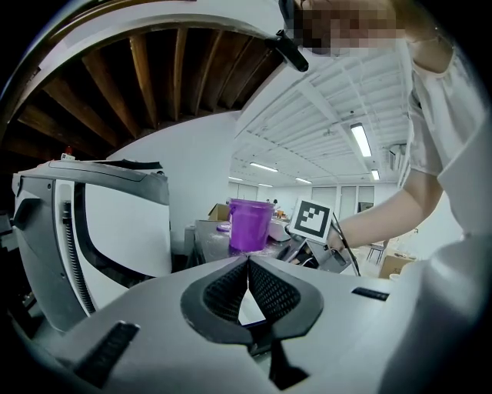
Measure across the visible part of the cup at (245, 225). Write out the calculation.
Actual size ≈ 12.7 cm
Edge pixels: (230, 224), (268, 228)
Size in the image = √((268 − 230)² + (228 − 224)²) = 38 px
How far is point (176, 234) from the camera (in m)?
1.564
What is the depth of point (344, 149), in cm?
262.9
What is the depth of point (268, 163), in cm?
438.9
